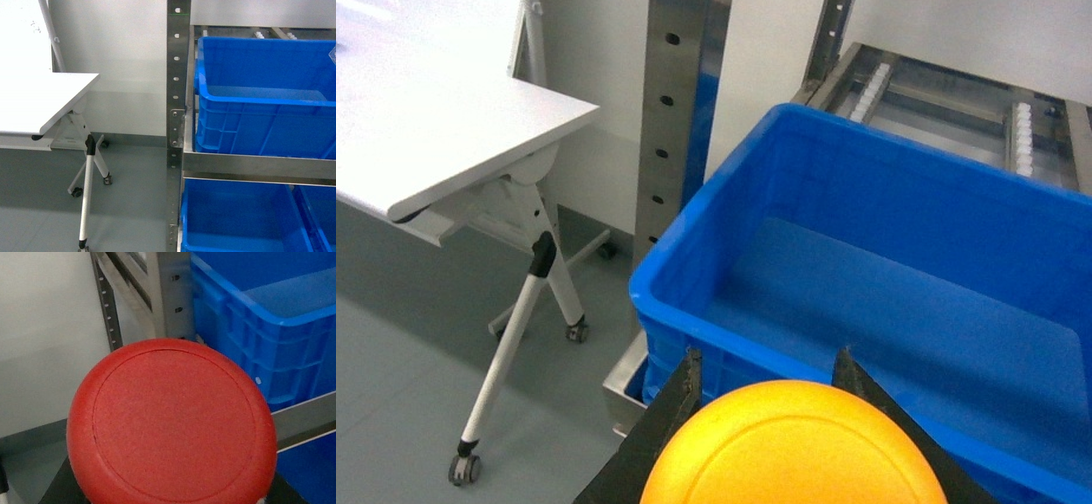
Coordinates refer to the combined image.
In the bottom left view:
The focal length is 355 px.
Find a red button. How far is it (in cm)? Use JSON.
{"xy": [172, 441], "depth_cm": 6.2}
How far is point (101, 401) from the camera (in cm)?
6.6
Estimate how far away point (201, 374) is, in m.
0.068
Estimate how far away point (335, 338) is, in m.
0.401
